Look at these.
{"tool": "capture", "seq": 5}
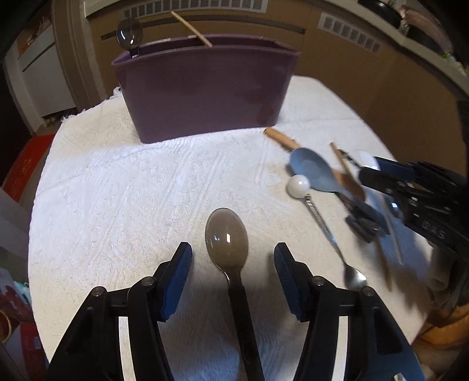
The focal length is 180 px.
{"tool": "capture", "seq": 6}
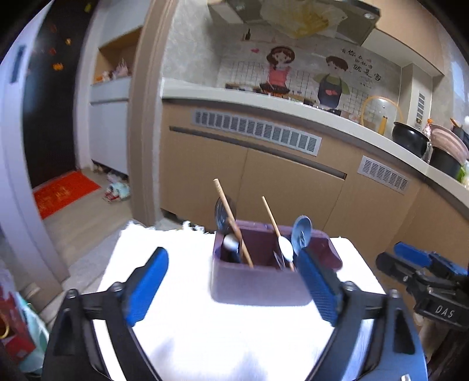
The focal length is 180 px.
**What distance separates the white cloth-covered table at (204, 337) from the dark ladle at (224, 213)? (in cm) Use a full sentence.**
The distance from the white cloth-covered table at (204, 337) to the dark ladle at (224, 213) is 18.3 cm.

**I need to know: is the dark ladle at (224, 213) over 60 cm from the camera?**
no

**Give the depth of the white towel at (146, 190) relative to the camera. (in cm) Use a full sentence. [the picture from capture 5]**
From the look of it, the white towel at (146, 190) is 15.9 cm from the camera.

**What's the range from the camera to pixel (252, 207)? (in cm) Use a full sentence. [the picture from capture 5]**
From where the picture was taken, pixel (252, 207) is about 16.2 cm away.

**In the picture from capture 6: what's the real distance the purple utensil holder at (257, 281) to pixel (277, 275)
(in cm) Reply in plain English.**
Straight-line distance, the purple utensil holder at (257, 281) to pixel (277, 275): 2.7 cm.

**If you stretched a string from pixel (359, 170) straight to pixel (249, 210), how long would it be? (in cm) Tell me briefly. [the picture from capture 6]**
Going straight from pixel (359, 170) to pixel (249, 210) covers 56.0 cm.

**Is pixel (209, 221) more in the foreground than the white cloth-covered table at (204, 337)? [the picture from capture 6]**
no

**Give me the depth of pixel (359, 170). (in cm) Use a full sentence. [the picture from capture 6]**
Seen from the camera, pixel (359, 170) lies at a depth of 61.6 cm.

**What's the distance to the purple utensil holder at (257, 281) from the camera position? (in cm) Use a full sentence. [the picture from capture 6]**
The purple utensil holder at (257, 281) lies at roughly 21.7 cm from the camera.

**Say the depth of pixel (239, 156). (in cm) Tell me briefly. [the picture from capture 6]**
Pixel (239, 156) sits 79.8 cm from the camera.

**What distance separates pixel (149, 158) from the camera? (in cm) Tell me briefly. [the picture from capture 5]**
The distance between the lens and pixel (149, 158) is 17.8 cm.

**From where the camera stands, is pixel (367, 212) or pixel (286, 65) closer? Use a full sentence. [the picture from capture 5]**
Checking pixel (367, 212) against pixel (286, 65), the one with less depth is pixel (286, 65).

